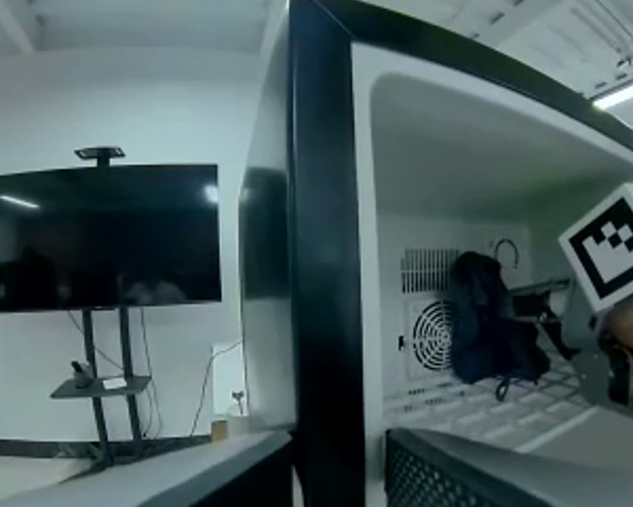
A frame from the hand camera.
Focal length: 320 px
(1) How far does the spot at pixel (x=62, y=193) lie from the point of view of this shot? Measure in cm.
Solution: ~142.5 cm
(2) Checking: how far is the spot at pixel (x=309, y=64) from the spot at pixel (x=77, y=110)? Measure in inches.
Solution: ~100.1 in
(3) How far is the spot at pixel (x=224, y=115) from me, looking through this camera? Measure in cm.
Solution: ~209.7 cm
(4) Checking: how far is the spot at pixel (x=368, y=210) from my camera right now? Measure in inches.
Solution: ~4.0 in
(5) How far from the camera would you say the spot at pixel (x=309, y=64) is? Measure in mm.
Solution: ~97 mm
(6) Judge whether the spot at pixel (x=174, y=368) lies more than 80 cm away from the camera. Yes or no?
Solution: Yes
